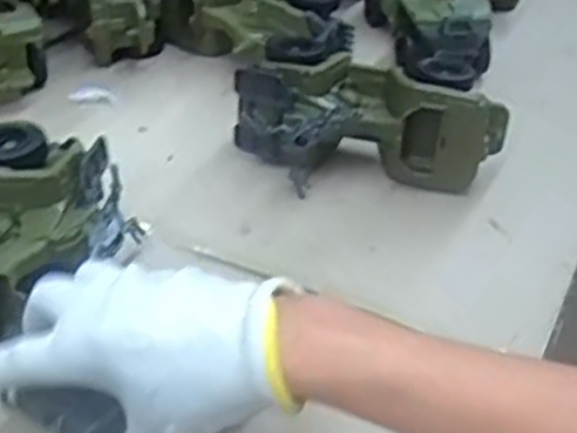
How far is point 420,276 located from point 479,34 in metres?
0.275

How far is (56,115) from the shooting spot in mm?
724

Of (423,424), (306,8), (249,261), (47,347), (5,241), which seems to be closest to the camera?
(423,424)

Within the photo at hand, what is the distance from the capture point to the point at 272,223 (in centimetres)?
60.5

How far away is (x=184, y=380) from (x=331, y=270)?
21.3 centimetres

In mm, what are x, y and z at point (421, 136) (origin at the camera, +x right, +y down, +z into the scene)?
(96, -57, 628)

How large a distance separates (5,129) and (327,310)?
0.268m

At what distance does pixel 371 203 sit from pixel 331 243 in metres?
0.056

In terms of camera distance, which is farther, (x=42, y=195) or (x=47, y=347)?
(x=42, y=195)

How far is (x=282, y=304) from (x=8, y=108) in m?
0.419

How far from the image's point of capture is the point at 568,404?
0.349 m

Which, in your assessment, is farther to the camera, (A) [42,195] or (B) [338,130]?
(B) [338,130]

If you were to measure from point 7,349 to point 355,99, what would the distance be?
33.7cm

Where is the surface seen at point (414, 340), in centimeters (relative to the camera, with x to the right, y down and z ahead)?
(5.4, 5.4, 37.4)

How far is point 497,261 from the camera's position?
58.8 centimetres

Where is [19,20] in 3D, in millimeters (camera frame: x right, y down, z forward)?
(-210, -153, 703)

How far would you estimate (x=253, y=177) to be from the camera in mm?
641

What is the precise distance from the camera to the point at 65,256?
51.9cm

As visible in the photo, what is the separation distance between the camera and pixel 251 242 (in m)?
0.589

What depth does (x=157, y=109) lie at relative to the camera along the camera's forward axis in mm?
726

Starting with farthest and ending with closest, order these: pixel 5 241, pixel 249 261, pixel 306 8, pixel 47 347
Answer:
pixel 306 8 > pixel 249 261 > pixel 5 241 > pixel 47 347

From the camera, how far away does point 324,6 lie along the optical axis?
733mm

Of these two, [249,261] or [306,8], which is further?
[306,8]
